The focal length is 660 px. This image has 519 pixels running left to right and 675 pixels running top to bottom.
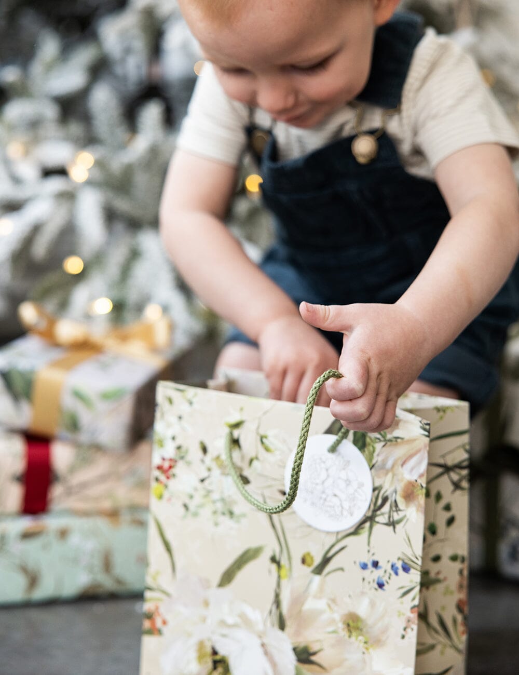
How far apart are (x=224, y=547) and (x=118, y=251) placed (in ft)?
2.08

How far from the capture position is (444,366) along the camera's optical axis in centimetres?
63

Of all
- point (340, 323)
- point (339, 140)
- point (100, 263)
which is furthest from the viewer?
point (100, 263)

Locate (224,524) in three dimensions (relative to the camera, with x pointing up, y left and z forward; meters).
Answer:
(-0.14, 0.03, 0.48)

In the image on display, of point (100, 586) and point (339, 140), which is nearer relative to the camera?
point (339, 140)

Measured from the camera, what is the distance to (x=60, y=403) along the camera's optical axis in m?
0.78

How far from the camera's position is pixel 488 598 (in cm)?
81

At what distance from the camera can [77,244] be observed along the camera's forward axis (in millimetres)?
1008

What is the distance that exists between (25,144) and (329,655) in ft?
3.11

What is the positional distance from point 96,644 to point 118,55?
958 mm

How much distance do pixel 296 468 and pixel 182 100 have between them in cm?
84

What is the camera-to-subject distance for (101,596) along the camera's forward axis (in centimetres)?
79

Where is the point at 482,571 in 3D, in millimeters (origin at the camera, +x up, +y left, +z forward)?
(-304, -290, 854)

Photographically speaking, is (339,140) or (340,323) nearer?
(340,323)

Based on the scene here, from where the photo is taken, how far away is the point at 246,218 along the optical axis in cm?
103

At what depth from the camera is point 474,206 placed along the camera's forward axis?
504 millimetres

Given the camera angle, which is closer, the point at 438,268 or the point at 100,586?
the point at 438,268

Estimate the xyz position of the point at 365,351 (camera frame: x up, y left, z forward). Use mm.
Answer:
(-8, -62, 389)

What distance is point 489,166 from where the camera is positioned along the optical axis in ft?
1.74

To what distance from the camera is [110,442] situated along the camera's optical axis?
2.57 ft

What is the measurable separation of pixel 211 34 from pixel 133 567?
23.6 inches

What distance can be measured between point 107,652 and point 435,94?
2.11 feet

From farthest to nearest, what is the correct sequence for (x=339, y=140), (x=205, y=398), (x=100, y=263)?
(x=100, y=263)
(x=339, y=140)
(x=205, y=398)
